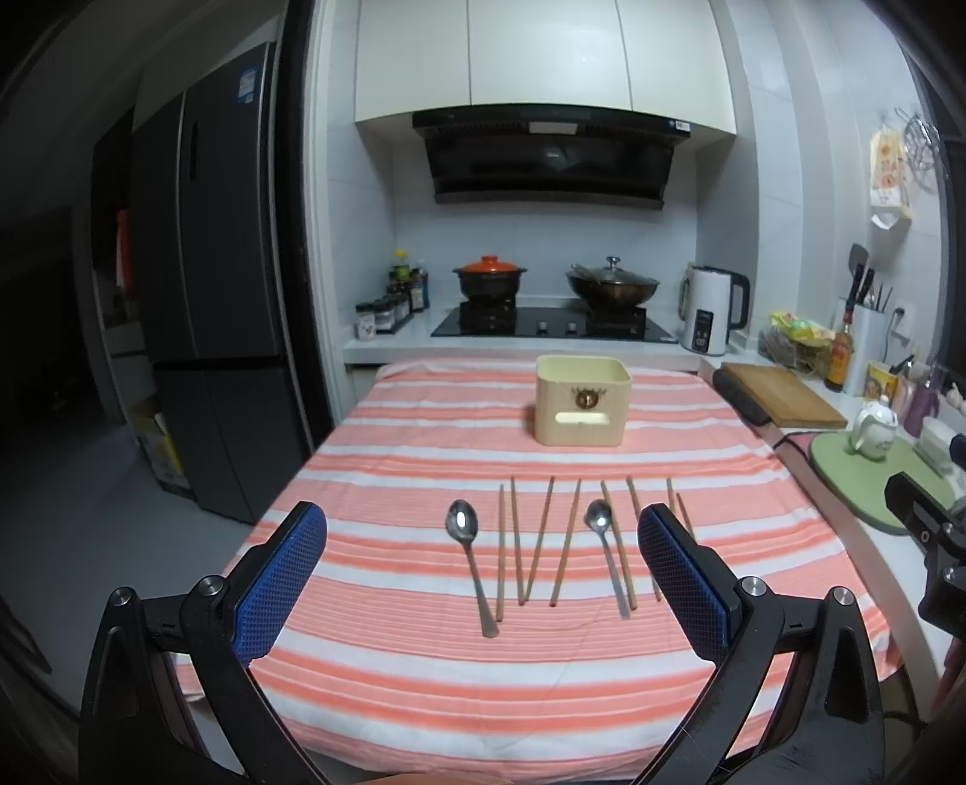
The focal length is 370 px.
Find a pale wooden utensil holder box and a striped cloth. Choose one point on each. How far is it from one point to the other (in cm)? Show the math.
Pale wooden utensil holder box: at (581, 394), depth ≈ 59.1 cm
Striped cloth: at (380, 671), depth ≈ 27.4 cm
Gap in the image plane ≈ 37.1 cm
Depth gap = 59.1 - 27.4 = 31.7 cm
Distance = √(gap in the image plane² + depth gap²) = √(37.1² + 31.7²) = 48.8 cm
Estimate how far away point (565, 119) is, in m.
0.866
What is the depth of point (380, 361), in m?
1.025
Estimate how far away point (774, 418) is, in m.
0.542
